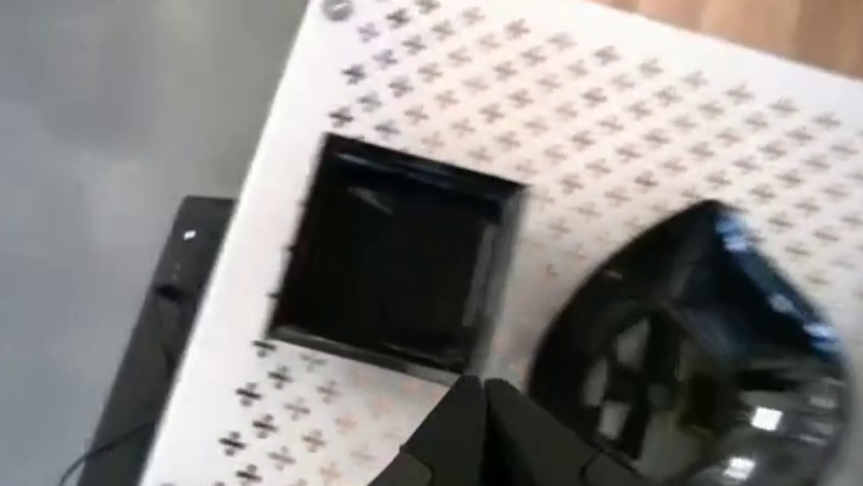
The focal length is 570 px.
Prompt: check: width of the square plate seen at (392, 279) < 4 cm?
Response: No.

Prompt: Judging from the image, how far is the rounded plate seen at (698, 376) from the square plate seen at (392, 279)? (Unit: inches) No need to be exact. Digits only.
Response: 4

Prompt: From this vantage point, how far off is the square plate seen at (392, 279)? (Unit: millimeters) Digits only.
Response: 166

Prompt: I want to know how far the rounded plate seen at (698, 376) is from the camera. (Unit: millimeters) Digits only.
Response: 155

